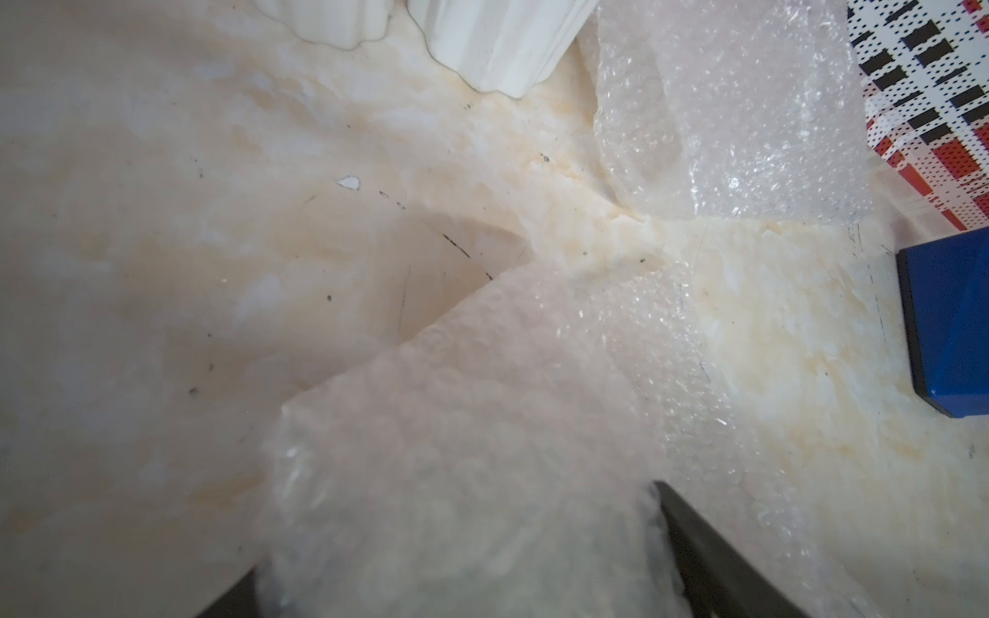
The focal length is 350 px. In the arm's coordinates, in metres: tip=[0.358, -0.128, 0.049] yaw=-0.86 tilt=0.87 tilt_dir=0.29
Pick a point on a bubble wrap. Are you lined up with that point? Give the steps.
Bubble wrap: at (729, 119)
Spot straight below the gripper: (455, 481)
Error right in the picture ≈ 0.111 m
Error up in the picture ≈ 0.147 m
Picture right, in the arm's axes = (cos(yaw), sin(yaw)) = (cos(-0.86), sin(-0.86)) = (0.652, -0.758)
Picture up, in the arm's axes = (-sin(yaw), cos(yaw)) = (0.758, 0.652)
Move = error right × picture right + error up × picture up = 0.111 × (0.652, -0.758) + 0.147 × (0.758, 0.652) = (0.184, 0.012) m
Goal = tip + move = (0.358, -0.128) + (0.184, 0.012) = (0.542, -0.116) m
Distance to move = √(0.184² + 0.012²) = 0.184 m
Lined up (within 0.02 m)? 0.184 ≥ 0.02, so no
